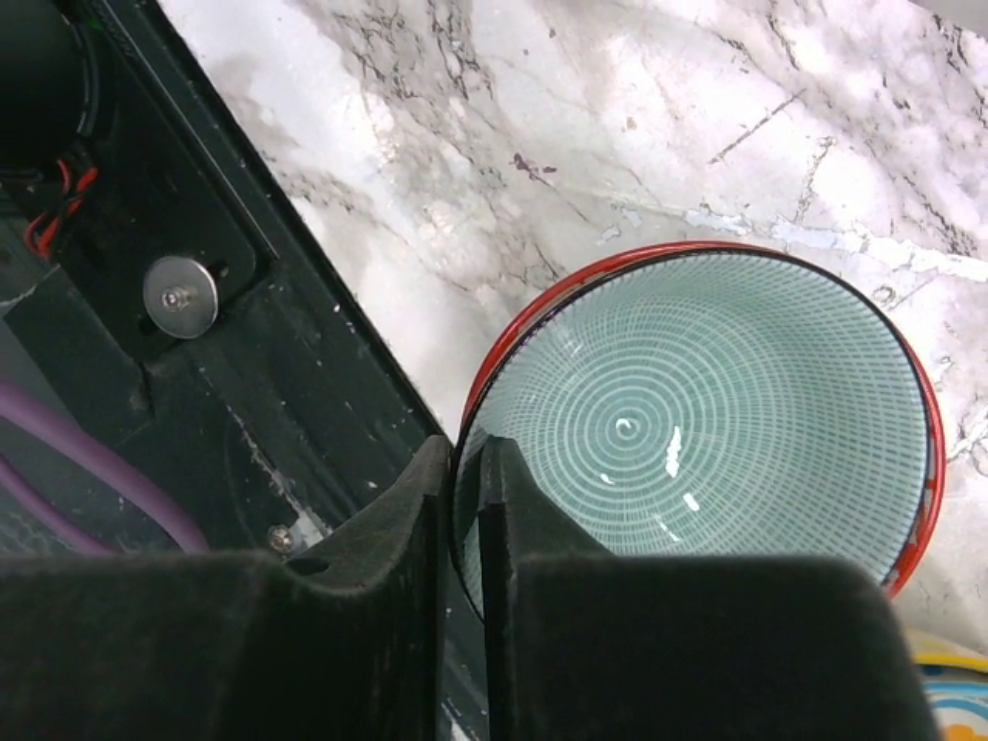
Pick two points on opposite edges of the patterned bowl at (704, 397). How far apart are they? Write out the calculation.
True size ≈ 10.6 cm
Edges: (462, 434), (937, 409)
Size in the image = √((937 − 462)² + (434 − 409)²) = 476 px
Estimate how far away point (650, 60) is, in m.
0.181
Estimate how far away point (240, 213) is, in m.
0.212
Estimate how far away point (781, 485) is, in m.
0.159
